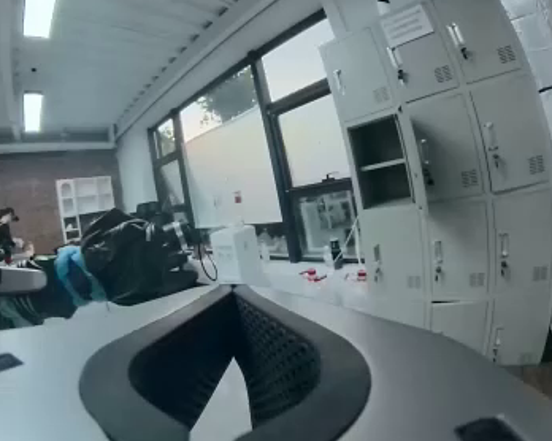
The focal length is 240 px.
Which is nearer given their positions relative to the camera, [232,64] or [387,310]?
[387,310]

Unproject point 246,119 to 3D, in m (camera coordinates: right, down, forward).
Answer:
(-0.306, -1.085, 2.421)

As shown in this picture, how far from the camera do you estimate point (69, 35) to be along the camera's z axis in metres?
1.270

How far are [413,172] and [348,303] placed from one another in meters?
0.916

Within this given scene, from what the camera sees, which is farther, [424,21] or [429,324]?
[429,324]

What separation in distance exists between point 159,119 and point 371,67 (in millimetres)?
3531

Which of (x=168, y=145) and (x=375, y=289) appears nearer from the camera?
(x=375, y=289)

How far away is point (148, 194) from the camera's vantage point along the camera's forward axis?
11.989 ft

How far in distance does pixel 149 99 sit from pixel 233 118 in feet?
4.629

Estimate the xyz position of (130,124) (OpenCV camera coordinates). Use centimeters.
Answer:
(-242.7, -153.5, 332.6)

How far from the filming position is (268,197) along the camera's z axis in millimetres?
2489

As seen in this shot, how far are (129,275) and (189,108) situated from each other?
334.9 cm

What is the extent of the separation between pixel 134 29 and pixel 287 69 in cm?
158.4

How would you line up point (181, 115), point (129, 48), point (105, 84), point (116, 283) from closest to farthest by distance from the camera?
1. point (116, 283)
2. point (129, 48)
3. point (105, 84)
4. point (181, 115)

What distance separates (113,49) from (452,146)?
2.977 meters

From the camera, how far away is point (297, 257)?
7.843 feet

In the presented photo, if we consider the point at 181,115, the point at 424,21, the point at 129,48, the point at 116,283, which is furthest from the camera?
the point at 181,115

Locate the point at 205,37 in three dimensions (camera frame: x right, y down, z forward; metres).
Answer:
(-0.687, -1.845, 1.902)

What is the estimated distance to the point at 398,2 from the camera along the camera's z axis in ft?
3.559

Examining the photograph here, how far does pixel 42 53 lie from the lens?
129.6cm

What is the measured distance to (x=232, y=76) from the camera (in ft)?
7.816

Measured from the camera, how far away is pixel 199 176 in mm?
3115

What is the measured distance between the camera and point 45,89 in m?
1.840
